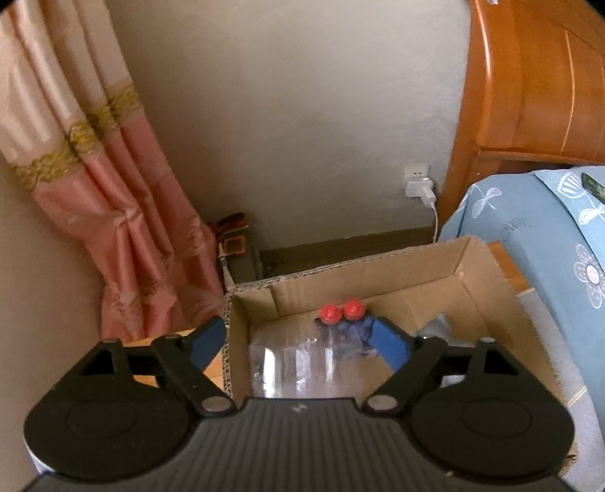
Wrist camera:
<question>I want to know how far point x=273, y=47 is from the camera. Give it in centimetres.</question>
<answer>49.4 cm</answer>
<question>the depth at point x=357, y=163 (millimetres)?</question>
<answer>754 mm</answer>
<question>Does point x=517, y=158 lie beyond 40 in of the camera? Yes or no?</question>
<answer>No</answer>
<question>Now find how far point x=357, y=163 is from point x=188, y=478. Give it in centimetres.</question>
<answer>79.8 cm</answer>
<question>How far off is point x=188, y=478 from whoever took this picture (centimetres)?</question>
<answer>3.6 cm</answer>
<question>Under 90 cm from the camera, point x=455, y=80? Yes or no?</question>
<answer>Yes</answer>
